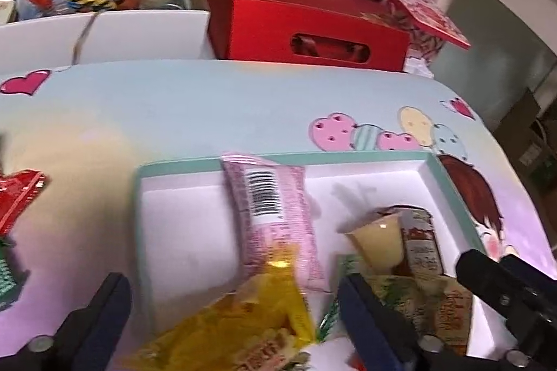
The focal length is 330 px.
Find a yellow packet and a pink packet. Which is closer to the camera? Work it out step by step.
Yellow packet: pixel (226, 349), depth ≈ 14.8 cm
Pink packet: pixel (268, 191), depth ≈ 21.7 cm
Compare the depths: 14.8 < 21.7
Answer: yellow packet
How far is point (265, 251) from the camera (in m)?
0.20
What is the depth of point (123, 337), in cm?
18.4
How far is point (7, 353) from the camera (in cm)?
15.7
